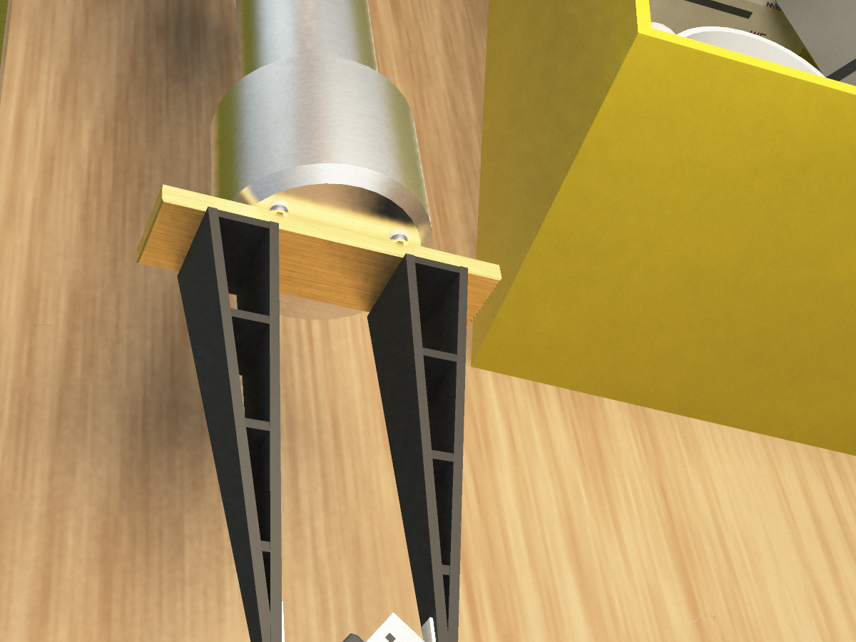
more distant of the surface at (694, 372) / the surface at (728, 140) = surface at (694, 372)
distance camera to the surface at (432, 441) (cm) = 31.7
distance from camera to the surface at (405, 503) (cm) = 30.0
